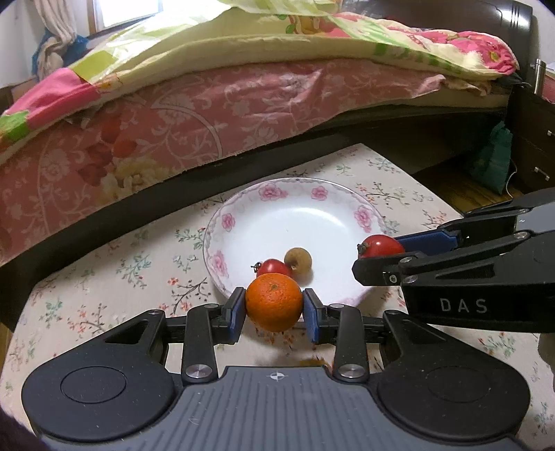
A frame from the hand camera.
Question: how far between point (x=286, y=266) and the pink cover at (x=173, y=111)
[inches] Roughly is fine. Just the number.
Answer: 8

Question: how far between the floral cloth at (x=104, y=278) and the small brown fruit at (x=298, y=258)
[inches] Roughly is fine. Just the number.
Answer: 9

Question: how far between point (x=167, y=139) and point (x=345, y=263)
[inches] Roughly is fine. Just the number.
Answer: 9

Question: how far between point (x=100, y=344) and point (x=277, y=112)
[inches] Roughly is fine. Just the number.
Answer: 12

